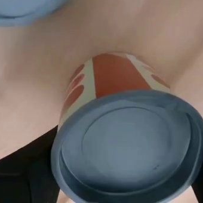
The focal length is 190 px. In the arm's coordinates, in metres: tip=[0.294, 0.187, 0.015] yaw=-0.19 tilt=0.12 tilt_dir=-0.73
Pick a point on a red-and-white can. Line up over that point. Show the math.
Red-and-white can: at (129, 138)
Spot straight below the gripper: (125, 129)
Error right in the image ~ -0.004 m
Error up in the image ~ 0.011 m (measured parallel to the ground, though from here the point appears below the landing spot)
Image right, in the arm's axes = (cos(yaw), sin(yaw)) = (cos(-0.19), sin(-0.19)) = (0.982, -0.189)
Image up, in the arm's axes = (-sin(yaw), cos(yaw)) = (0.189, 0.982)
Move = error right * image right + error up * image up = -0.004 * (0.982, -0.189) + 0.011 * (0.189, 0.982) = (-0.002, 0.012) m
Goal = tip + move = (0.294, 0.187) + (-0.002, 0.012) = (0.292, 0.199) m
Length of the move = sqrt((-0.002)**2 + 0.012**2) = 0.012 m
Lined up before moving (within 0.02 m)? 0.012 < 0.02, so yes
